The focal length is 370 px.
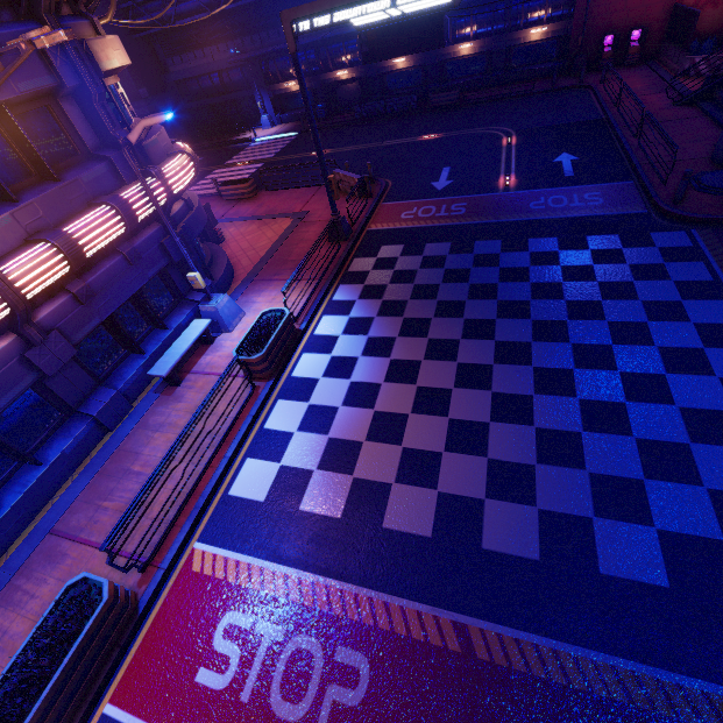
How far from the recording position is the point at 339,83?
32774mm

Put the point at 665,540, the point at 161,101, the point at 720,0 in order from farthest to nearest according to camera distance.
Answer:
the point at 161,101 → the point at 720,0 → the point at 665,540

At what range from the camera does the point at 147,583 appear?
7158mm

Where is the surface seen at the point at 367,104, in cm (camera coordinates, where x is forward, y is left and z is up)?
(3042, -50, 2095)

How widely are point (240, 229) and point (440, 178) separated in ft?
34.5

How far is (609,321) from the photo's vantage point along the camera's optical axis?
9778 millimetres

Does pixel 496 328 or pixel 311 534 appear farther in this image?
pixel 496 328

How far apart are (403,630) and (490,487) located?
2961mm

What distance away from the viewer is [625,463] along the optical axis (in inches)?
280

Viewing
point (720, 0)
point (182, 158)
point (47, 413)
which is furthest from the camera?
point (720, 0)

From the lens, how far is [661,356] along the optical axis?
8.68 meters

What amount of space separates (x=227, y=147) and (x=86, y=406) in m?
32.7

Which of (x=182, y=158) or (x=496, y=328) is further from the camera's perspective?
(x=182, y=158)

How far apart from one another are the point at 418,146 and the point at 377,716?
2618 cm

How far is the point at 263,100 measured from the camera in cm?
3495

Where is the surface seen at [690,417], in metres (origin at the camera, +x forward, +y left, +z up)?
(7.51, -6.67, -1.13)

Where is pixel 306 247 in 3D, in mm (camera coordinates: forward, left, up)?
(16060, 2341, 4910)

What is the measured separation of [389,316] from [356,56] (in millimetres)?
30565

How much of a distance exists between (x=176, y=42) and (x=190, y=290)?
3638cm

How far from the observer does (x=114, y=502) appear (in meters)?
8.66

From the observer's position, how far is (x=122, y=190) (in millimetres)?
10084

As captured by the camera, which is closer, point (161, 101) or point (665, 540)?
point (665, 540)

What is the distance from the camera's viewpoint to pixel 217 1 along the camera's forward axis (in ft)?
97.0
